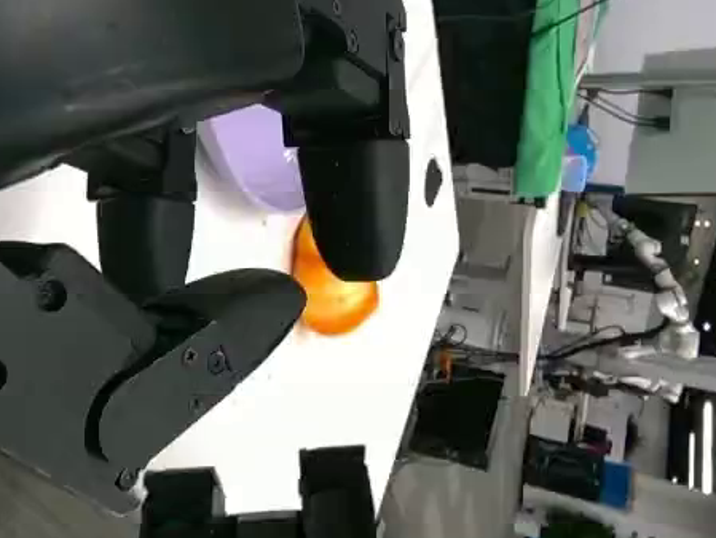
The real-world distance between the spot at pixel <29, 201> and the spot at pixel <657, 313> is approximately 295 centimetres.
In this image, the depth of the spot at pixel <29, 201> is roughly 23 centimetres.
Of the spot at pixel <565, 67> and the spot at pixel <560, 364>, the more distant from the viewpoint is the spot at pixel <560, 364>.
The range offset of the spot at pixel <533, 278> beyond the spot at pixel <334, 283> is 90 centimetres.
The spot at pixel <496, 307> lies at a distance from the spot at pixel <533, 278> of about 168 centimetres.
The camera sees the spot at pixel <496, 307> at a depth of 298 centimetres.
